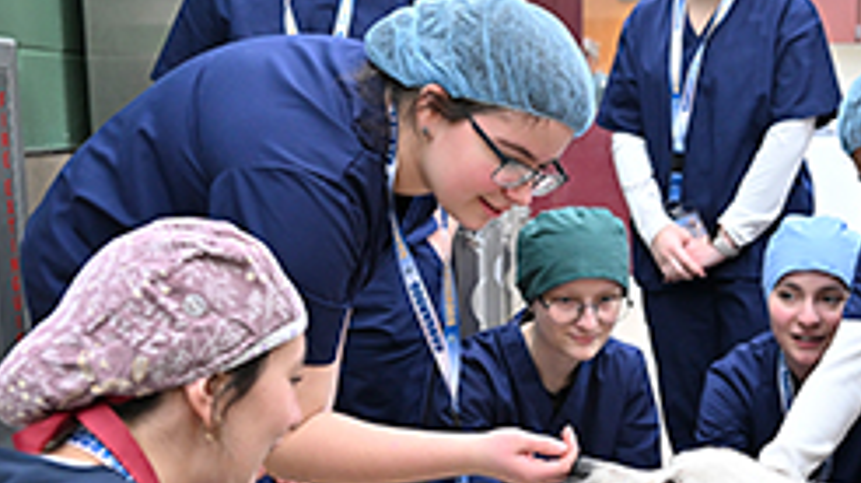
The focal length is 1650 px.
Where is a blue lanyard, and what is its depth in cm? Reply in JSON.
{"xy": [432, 320], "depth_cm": 238.5}
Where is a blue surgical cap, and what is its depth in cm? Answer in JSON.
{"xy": [488, 54], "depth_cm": 201.6}
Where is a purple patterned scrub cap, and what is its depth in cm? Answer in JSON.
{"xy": [152, 320], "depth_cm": 142.2}
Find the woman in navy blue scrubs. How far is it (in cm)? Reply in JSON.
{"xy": [330, 225], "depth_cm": 197.0}
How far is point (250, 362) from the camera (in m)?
1.489
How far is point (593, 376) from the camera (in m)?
2.849
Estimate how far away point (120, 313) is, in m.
1.418
